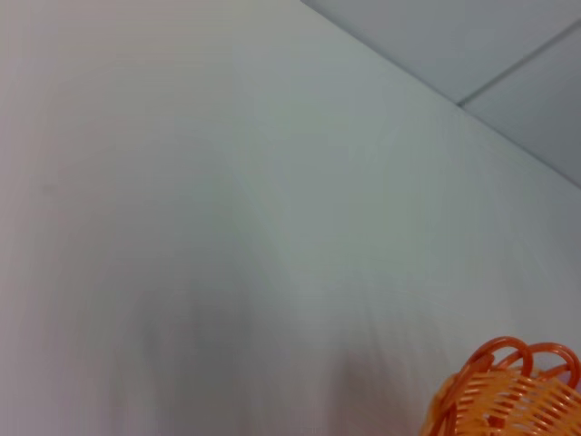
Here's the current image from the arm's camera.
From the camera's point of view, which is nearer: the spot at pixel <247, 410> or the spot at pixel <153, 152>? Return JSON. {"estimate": "spot at pixel <247, 410>"}
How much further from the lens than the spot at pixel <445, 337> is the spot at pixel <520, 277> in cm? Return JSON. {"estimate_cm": 11.6}
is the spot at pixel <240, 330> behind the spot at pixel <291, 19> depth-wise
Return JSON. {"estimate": false}
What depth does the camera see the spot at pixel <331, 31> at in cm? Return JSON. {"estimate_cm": 40.9}
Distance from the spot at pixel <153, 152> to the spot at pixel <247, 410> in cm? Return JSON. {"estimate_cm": 10.8}
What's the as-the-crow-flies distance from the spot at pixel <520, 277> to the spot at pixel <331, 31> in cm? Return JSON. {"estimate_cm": 23.5}
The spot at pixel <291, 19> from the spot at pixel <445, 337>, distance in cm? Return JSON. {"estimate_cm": 22.7}
